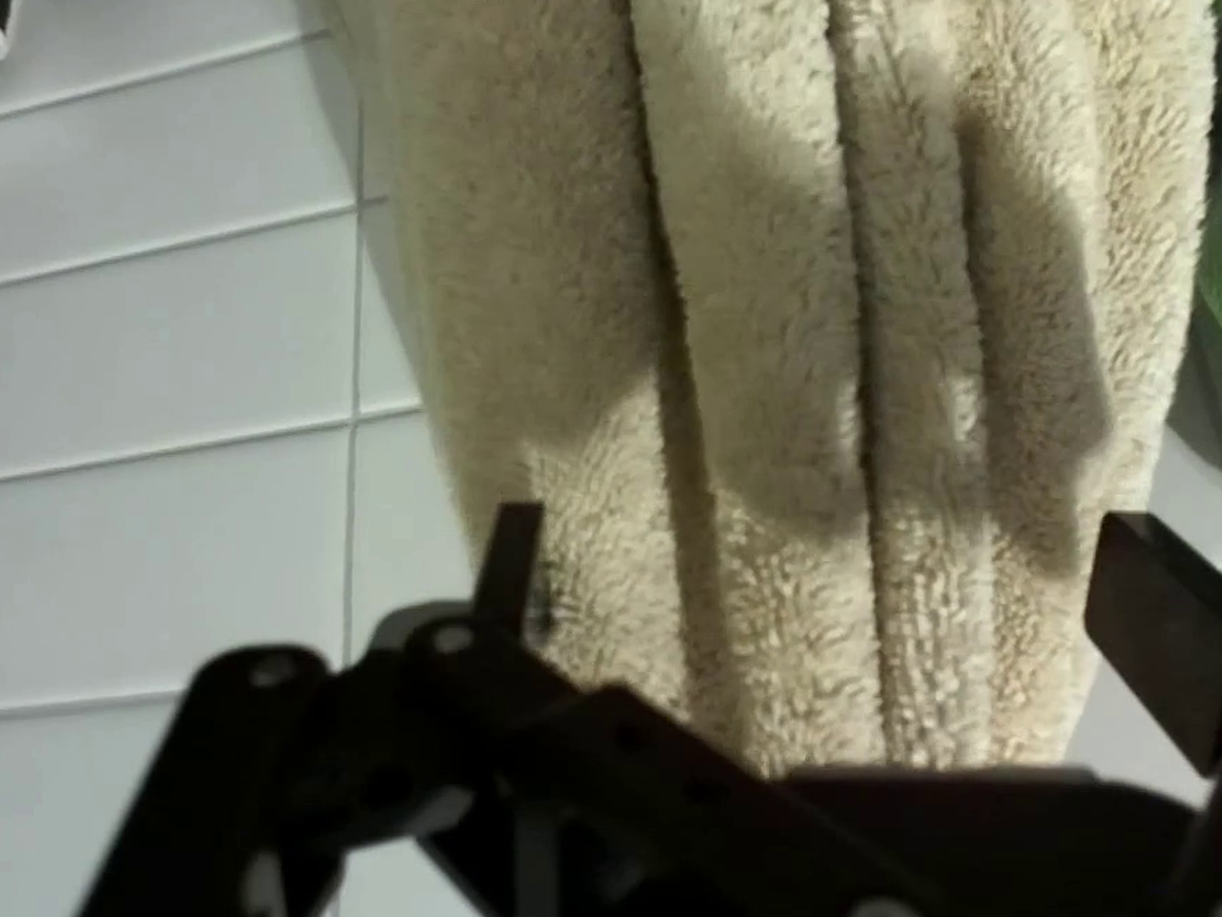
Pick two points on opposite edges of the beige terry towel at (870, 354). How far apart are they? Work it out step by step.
Real span: about 13.4 cm
Edge pixels: (417, 354), (1179, 354)
Apparent span = 1179 - 417 = 762 px
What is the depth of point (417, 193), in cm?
18.1
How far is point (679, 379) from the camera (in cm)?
15.9
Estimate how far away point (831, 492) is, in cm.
15.1
